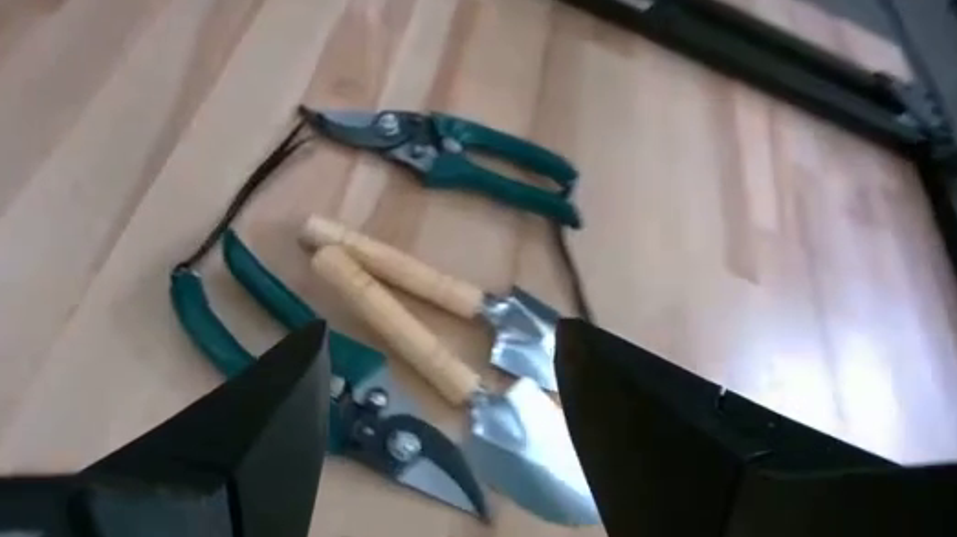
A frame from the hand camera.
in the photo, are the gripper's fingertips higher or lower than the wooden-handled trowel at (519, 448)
higher
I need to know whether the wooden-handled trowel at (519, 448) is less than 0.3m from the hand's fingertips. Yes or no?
yes
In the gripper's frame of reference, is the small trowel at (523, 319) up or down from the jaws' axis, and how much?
down: 0.080m
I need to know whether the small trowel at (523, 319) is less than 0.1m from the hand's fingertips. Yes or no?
no
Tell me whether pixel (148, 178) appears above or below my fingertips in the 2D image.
above
